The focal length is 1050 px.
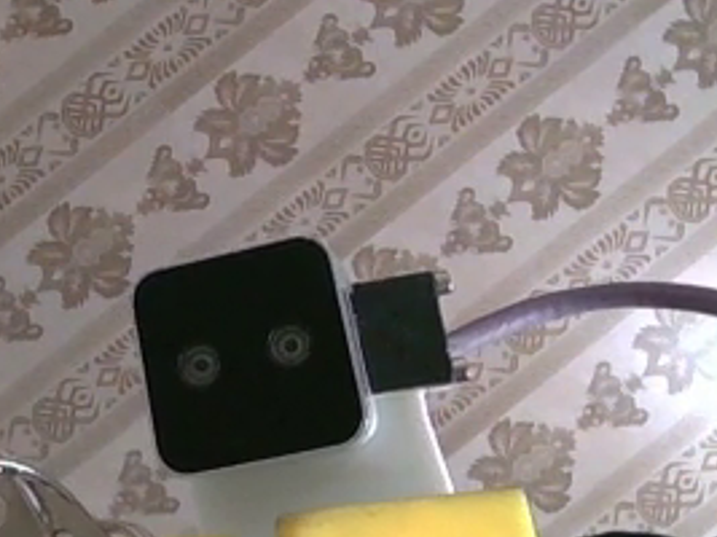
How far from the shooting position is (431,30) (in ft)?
2.221

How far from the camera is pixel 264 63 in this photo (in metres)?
0.662

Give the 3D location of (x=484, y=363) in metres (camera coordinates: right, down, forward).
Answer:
(0.078, 0.060, 0.692)

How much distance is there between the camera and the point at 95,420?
656 mm

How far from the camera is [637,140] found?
700 millimetres

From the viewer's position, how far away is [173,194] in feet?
2.157

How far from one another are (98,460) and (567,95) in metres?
0.380

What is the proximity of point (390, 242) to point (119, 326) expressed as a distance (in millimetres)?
181

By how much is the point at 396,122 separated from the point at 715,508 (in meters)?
0.321

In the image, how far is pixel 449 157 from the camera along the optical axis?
2.239ft

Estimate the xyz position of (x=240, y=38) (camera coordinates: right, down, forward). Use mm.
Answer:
(-76, -146, 659)

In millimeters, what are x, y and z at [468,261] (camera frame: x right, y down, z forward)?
(68, -5, 687)

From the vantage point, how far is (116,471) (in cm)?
66.0

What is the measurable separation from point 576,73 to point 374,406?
0.536 meters

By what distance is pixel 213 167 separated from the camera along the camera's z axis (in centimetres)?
66.0

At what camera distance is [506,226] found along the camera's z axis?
690 mm
